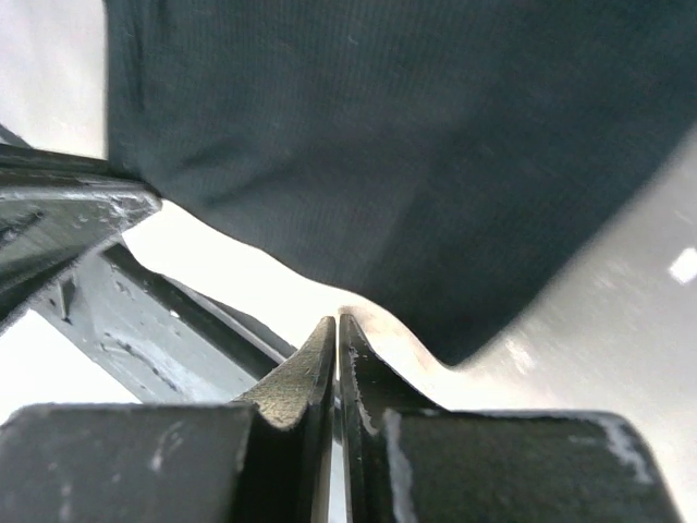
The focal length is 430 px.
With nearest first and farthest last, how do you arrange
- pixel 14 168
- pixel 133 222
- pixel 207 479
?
1. pixel 207 479
2. pixel 14 168
3. pixel 133 222

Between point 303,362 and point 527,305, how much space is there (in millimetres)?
63

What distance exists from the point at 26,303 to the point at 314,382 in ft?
0.360

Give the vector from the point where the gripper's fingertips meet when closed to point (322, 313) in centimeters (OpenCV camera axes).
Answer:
(-0.6, -0.2, 1.2)

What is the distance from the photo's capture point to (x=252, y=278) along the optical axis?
171 mm

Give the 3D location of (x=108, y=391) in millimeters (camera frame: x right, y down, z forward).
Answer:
(-183, 96, 322)

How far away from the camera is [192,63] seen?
12.3 cm

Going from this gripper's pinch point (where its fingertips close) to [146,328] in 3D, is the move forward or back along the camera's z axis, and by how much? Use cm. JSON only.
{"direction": "forward", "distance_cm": 9.4}

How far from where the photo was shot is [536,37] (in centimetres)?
8.2

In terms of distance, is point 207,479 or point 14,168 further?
point 14,168

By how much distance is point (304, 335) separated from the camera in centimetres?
17.4

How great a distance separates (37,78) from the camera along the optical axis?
181 mm

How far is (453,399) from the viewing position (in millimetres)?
154

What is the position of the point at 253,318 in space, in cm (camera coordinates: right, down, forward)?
(-4.6, 2.6, 20.8)

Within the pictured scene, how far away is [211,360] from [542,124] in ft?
0.637

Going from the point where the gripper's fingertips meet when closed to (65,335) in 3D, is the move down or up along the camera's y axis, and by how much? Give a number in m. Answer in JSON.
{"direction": "down", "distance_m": 0.029}

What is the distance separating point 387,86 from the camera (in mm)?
100

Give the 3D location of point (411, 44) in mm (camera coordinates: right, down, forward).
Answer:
(14, -48, 93)

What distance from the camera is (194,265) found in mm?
185

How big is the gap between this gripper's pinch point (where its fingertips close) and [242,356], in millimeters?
90

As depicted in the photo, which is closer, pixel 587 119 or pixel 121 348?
pixel 587 119

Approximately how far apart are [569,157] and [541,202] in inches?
0.45

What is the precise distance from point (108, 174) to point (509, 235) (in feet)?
0.414

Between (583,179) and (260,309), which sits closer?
(583,179)

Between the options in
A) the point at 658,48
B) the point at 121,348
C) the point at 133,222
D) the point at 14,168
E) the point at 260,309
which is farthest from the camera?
the point at 121,348

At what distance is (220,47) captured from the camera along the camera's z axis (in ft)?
0.381

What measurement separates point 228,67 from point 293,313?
92mm
